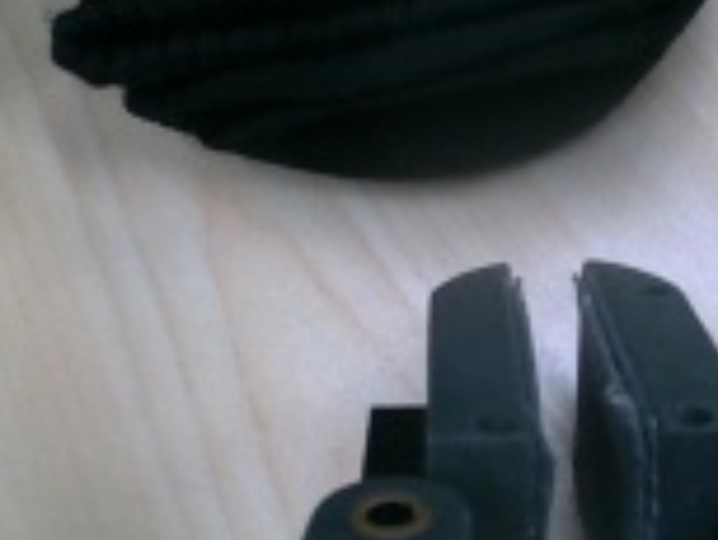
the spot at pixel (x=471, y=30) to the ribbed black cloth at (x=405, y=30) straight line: 0.3 inches
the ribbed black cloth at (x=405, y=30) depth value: 5.1 inches
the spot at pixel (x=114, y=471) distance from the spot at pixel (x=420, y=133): 2.2 inches
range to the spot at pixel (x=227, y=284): 5.2 inches
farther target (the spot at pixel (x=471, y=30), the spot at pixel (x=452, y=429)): The spot at pixel (x=471, y=30)
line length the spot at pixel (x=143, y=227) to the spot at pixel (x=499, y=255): 1.9 inches
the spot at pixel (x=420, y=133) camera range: 5.2 inches
